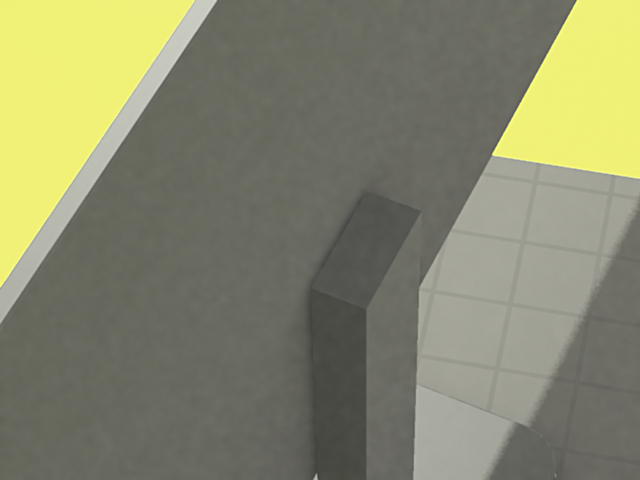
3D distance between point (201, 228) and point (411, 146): 24.4 cm
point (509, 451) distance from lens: 123.3 cm
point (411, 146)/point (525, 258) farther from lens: point (525, 258)
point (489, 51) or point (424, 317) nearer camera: point (489, 51)
